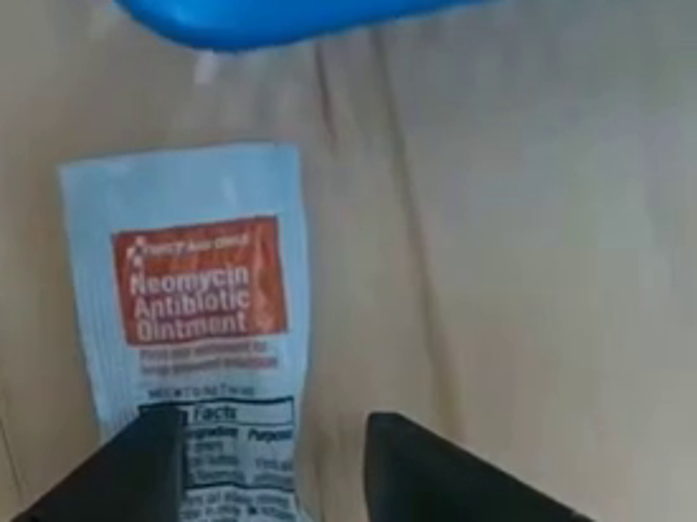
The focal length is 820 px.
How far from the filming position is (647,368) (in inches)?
4.34

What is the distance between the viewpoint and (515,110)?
0.102 metres

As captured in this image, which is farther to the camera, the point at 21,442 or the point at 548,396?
the point at 548,396

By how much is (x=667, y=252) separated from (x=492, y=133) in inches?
1.08

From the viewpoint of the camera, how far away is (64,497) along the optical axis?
74 mm

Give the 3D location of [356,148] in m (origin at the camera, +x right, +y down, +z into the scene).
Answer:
(0.000, -0.013, 0.096)

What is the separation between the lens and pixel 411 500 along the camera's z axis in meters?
0.089

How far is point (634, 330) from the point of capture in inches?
4.30

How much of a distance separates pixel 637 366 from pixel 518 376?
0.052 ft

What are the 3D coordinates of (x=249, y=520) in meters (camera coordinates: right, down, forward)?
(-0.012, 0.031, 0.095)

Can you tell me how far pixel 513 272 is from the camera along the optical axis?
0.103 meters

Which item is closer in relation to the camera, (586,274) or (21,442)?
(21,442)

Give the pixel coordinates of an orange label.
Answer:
(206, 361)

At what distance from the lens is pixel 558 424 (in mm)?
107

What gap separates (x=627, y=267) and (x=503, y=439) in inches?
1.02

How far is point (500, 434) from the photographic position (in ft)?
0.343

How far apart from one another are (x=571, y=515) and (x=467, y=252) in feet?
0.110
